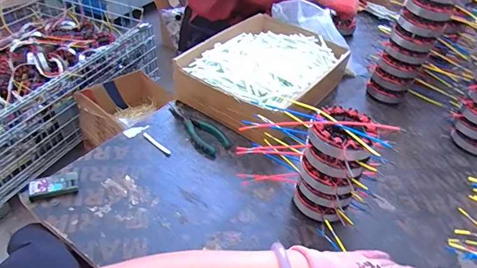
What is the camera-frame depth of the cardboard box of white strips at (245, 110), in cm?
77.2
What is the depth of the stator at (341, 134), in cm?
48.7
